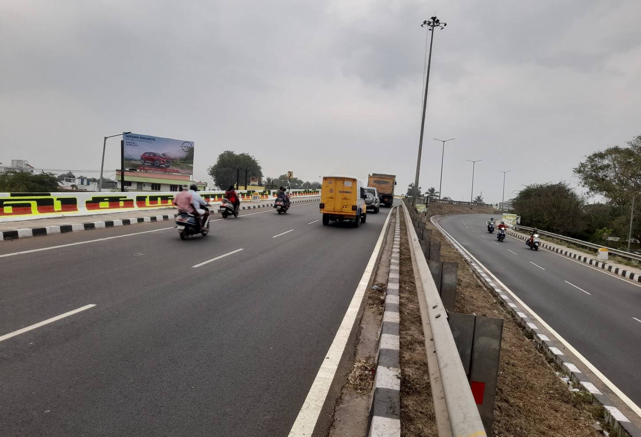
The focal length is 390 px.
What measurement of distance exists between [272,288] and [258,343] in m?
2.54

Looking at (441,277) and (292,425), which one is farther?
(441,277)

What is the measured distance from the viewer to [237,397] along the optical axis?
11.1ft

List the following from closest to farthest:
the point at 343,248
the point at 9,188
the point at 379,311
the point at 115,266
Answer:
the point at 379,311, the point at 115,266, the point at 343,248, the point at 9,188

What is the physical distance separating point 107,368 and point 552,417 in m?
4.37

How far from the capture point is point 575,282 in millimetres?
16078

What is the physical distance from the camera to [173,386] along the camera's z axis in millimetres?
3525

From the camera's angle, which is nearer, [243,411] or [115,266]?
[243,411]

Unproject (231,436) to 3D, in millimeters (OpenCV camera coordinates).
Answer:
(-651, 1595, 2867)

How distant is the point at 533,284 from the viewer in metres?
14.6

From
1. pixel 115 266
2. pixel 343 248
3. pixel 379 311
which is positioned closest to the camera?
pixel 379 311

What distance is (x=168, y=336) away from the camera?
15.3 feet

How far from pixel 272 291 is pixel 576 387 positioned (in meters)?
4.75

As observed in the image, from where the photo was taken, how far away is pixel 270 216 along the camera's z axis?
73.7 feet

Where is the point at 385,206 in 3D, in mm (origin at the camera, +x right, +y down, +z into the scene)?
(7728, -1388, 46469)

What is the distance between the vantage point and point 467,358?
300 centimetres

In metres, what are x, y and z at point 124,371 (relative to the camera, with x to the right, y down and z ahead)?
(-1.88, 1.46, 3.74)

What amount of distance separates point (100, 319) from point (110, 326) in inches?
12.9

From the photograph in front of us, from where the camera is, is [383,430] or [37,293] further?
[37,293]

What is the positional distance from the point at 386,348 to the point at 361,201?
16691 mm

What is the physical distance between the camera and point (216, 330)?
4.95 metres

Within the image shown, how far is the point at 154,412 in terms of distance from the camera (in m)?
3.12

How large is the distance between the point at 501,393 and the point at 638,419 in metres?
2.60
